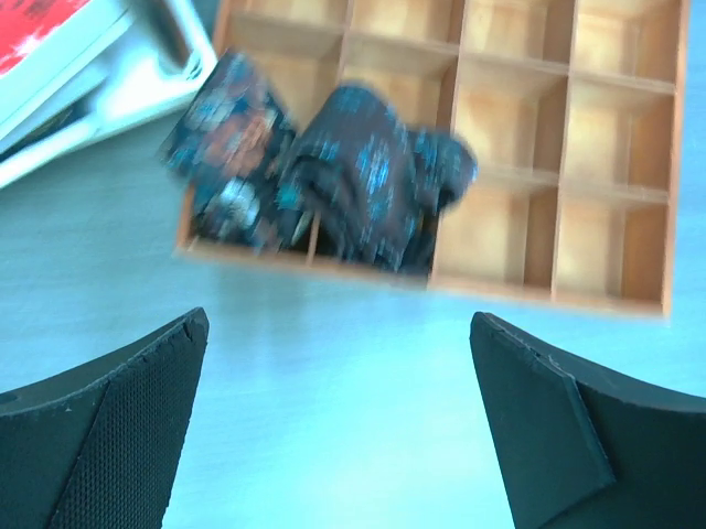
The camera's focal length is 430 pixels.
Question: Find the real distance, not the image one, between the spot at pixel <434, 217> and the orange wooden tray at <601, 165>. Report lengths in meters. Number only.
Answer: 0.171

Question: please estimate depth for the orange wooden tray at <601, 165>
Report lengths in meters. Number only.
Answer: 0.358

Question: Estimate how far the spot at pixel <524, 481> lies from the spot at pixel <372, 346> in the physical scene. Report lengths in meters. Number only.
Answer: 0.228

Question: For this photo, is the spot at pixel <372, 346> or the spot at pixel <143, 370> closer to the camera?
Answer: spot at pixel <143, 370>

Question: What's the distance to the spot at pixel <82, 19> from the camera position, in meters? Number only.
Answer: 0.218

